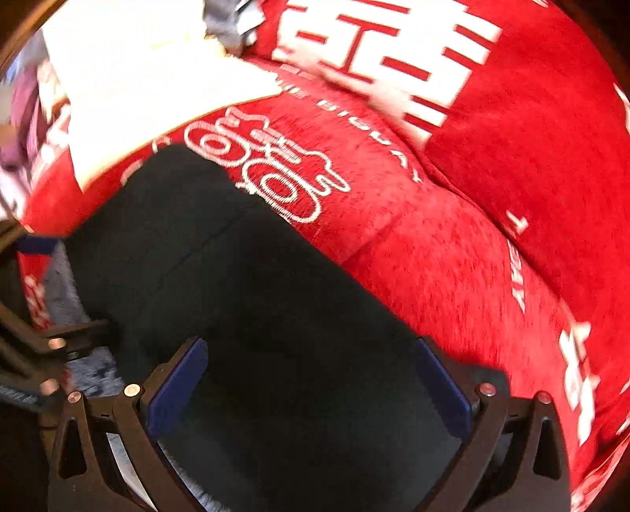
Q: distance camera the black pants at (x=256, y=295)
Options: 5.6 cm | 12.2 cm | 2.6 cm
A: 12.2 cm
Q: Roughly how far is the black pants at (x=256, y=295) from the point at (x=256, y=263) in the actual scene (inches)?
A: 0.7 in
